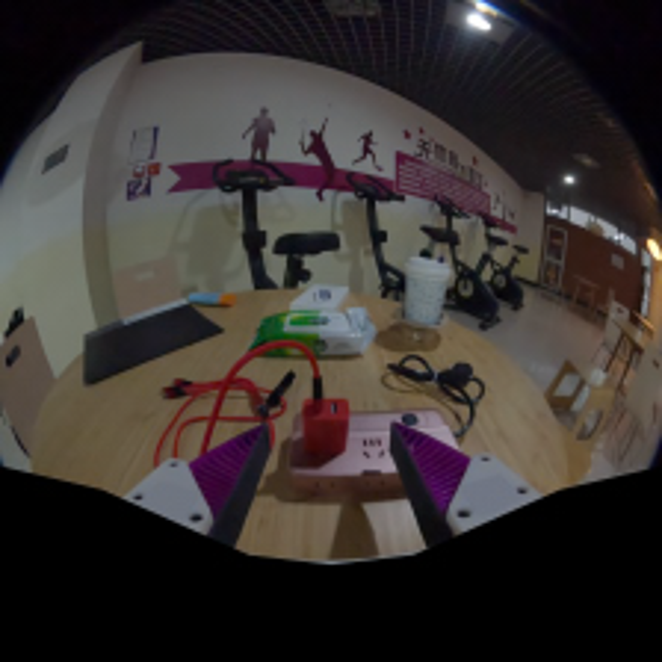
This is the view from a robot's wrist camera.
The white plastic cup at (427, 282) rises 5.7 in from the tabletop.
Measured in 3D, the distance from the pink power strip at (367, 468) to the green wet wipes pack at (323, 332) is 10.0 in.
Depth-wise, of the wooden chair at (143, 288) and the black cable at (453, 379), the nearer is the black cable.
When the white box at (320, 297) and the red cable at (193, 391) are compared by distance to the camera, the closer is the red cable.
